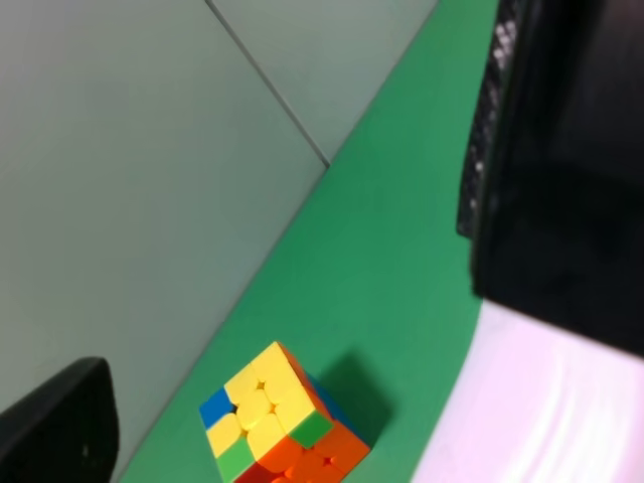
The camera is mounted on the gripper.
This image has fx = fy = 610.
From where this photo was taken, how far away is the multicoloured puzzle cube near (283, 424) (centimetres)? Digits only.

29.3

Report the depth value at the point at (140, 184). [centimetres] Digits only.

39.2

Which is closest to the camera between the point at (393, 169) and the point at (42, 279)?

point at (42, 279)

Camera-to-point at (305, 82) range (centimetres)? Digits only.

46.8

